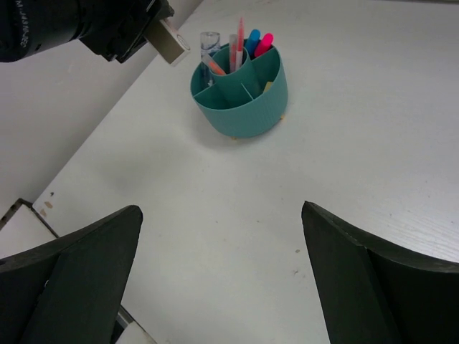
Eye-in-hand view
The separation between the fingertips and the blue-capped marker measures 35 centimeters.
Along the gripper's pointing direction, the round teal plastic organiser cup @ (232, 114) lies ahead of the fingertips by 25 centimeters.
